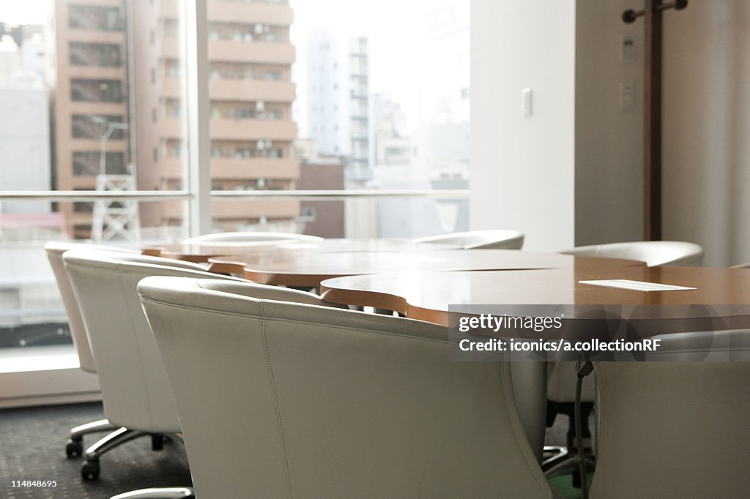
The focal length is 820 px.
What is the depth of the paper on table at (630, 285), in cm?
166.3
